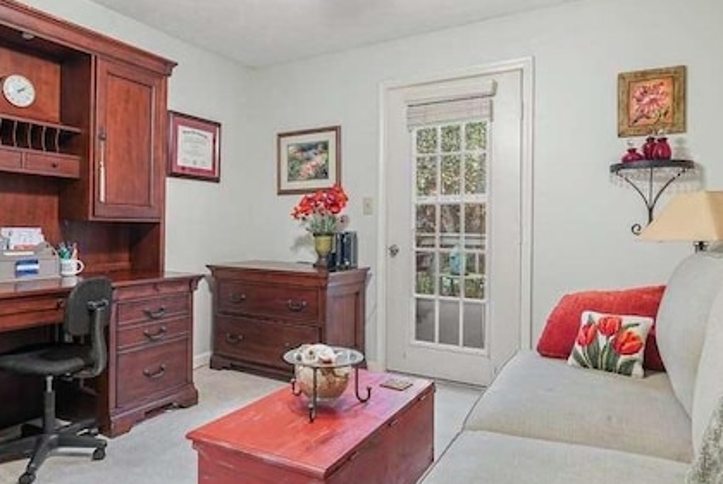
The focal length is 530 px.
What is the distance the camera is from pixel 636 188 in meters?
3.16

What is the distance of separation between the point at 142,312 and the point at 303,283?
1113 mm

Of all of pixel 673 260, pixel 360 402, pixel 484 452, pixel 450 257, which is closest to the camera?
pixel 484 452

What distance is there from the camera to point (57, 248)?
2.76m

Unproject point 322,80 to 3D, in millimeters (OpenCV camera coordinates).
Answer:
(-318, -1277, 4131)

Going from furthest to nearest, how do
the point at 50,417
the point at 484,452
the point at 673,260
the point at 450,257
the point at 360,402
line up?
the point at 450,257 → the point at 673,260 → the point at 50,417 → the point at 360,402 → the point at 484,452

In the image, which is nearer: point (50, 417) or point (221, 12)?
point (50, 417)

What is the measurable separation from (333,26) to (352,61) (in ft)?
1.51

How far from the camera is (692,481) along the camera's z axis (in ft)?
2.92

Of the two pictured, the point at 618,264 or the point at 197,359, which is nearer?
the point at 618,264

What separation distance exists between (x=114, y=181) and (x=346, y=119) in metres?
1.83

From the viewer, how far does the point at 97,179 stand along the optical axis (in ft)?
9.01

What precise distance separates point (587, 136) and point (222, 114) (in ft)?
8.74

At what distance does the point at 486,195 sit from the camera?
11.7 ft

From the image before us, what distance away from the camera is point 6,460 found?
2.20 meters

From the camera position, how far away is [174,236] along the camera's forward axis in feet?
12.2

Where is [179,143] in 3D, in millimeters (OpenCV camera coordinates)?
(-1333, -717, 3728)

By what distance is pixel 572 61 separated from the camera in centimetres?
330

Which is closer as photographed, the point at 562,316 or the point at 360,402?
the point at 360,402

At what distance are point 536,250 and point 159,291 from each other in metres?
2.30

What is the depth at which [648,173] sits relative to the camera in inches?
123

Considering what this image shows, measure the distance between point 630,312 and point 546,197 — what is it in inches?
44.0

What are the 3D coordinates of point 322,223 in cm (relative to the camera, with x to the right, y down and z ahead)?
(-29, -14, 378)
